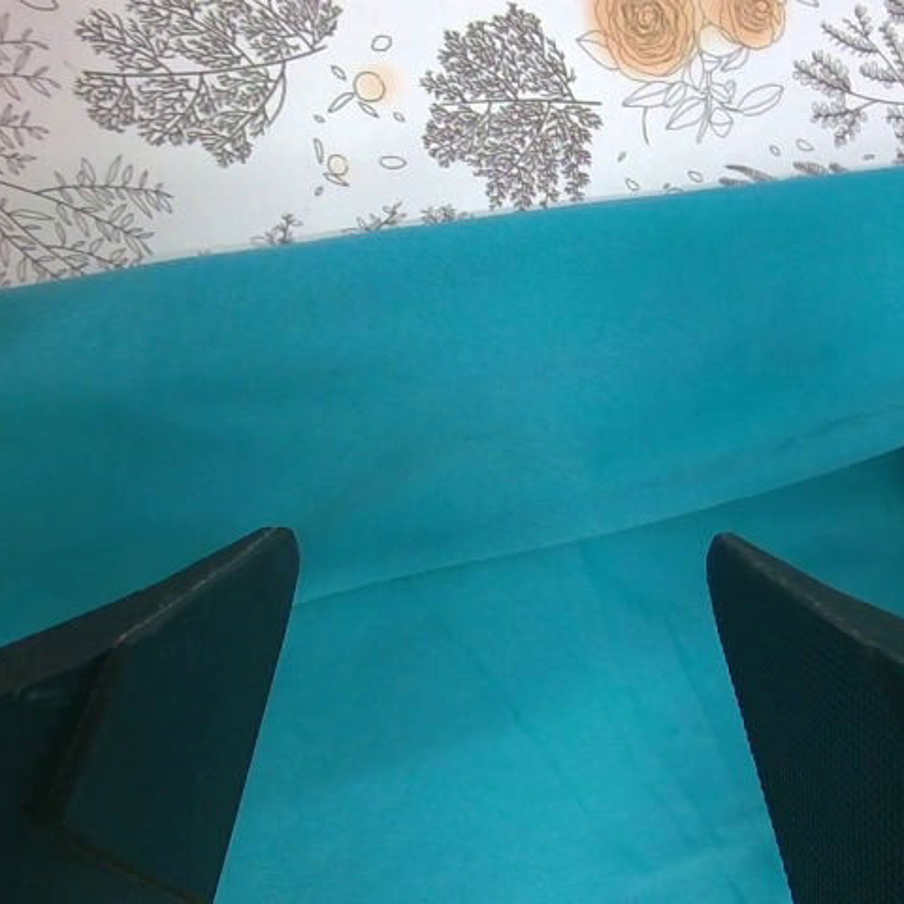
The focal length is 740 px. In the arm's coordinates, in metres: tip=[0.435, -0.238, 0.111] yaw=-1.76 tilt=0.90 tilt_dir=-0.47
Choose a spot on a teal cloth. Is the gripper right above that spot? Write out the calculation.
Teal cloth: pixel (507, 419)
Spot straight below the gripper: (412, 510)
Error right in the picture ~ 0.029 m
Error up in the picture ~ 0.028 m
Picture right, in the arm's axes = (cos(yaw), sin(yaw)) = (cos(-1.76), sin(-1.76)) = (-0.188, -0.982)
Picture up, in the arm's axes = (-sin(yaw), cos(yaw)) = (0.982, -0.188)
Move = error right * picture right + error up * picture up = 0.029 * (-0.188, -0.982) + 0.028 * (0.982, -0.188) = (0.022, -0.034) m
Goal = tip + move = (0.435, -0.238) + (0.022, -0.034) = (0.457, -0.272) m
Distance to move = sqrt(0.022**2 + (-0.034)**2) = 0.040 m
Lined up (within 0.02 m)? 0.040 >= 0.02, so no
